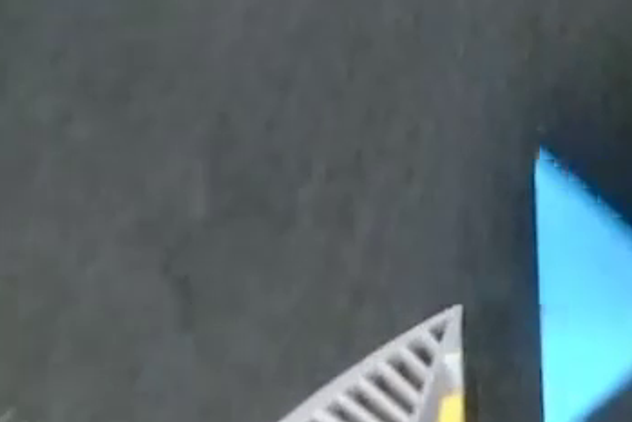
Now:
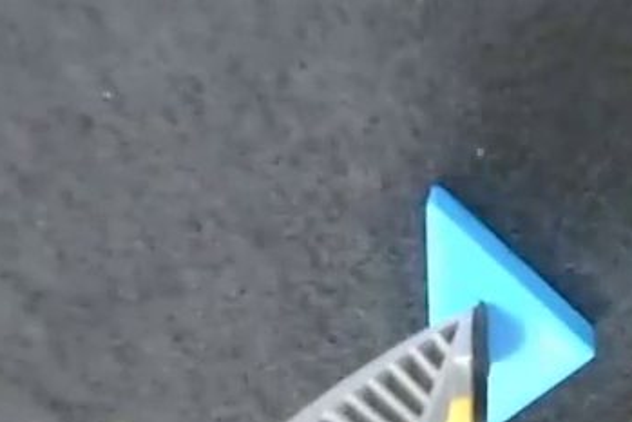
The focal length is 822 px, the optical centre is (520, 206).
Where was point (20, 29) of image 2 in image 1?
out of view
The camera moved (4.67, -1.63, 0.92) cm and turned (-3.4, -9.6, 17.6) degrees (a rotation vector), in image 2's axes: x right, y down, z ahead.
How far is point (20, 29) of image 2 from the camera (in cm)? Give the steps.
In image 1: out of view, so can't triangulate
Depth: about 10.3 cm
